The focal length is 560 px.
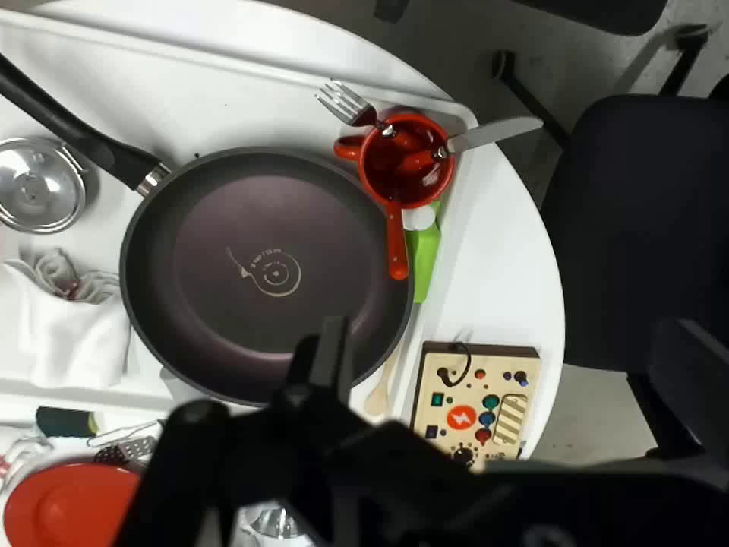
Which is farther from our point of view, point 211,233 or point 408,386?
point 408,386

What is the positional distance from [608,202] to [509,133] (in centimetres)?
47.0

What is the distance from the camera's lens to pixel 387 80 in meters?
0.56

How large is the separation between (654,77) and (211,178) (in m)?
1.15

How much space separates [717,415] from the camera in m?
0.13

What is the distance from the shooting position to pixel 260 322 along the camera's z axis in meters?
0.68

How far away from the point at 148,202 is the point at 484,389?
17.25 inches

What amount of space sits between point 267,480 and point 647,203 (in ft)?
3.04

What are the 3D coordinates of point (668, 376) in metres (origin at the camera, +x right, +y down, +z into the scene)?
(0.083, 0.028, 0.148)

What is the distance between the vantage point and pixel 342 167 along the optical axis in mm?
597

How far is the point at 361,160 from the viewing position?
518 mm

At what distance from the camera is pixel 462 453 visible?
0.73 metres

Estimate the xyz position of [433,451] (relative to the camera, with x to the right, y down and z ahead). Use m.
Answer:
(0.012, 0.030, 0.092)

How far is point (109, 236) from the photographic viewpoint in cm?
63.6

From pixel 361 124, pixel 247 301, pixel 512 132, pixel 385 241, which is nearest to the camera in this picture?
pixel 512 132

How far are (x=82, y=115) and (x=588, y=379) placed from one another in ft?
4.86

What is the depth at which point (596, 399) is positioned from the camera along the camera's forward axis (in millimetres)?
1644

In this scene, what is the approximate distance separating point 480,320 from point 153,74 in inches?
17.57

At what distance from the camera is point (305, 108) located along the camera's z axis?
0.58m

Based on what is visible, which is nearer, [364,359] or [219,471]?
[219,471]

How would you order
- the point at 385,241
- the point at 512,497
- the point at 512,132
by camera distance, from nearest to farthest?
the point at 512,497
the point at 512,132
the point at 385,241

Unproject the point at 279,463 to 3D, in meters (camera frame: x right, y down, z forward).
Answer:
(-0.017, 0.039, 0.115)

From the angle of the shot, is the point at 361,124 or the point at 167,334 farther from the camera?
the point at 167,334
